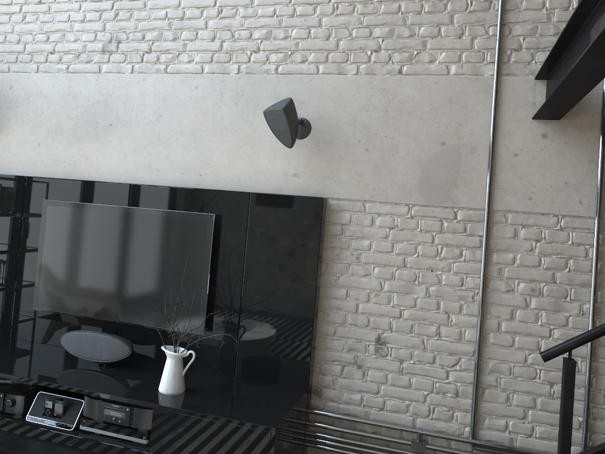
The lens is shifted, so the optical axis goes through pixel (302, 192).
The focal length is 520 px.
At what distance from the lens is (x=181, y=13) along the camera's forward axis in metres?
3.64

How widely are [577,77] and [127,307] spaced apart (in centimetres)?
290

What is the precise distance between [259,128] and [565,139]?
1837mm

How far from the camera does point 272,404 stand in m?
2.89

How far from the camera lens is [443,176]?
122 inches

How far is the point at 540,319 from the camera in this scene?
2.92m

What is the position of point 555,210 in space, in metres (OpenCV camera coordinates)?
(1.41, 0.10, 2.93)

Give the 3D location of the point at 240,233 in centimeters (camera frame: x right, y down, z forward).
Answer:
(-40, 26, 333)

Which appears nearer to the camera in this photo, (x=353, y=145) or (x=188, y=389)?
(x=188, y=389)

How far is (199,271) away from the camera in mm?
3321

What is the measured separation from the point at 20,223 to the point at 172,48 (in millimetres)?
1679

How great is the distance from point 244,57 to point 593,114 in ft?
7.02

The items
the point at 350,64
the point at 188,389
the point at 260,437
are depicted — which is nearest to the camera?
the point at 260,437

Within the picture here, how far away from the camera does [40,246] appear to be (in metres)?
3.66

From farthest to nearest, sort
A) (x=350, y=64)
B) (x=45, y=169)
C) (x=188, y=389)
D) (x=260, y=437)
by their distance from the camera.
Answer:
(x=45, y=169) → (x=350, y=64) → (x=188, y=389) → (x=260, y=437)

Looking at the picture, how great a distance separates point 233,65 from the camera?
3521mm

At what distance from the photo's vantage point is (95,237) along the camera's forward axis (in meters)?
3.54

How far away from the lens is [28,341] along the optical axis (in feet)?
12.2

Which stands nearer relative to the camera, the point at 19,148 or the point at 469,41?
the point at 469,41

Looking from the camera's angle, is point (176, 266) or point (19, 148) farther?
point (19, 148)

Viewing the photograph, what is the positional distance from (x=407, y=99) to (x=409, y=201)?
24.7 inches

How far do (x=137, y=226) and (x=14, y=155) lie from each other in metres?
1.30

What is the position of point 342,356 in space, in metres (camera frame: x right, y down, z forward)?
(0.24, 1.00, 3.20)
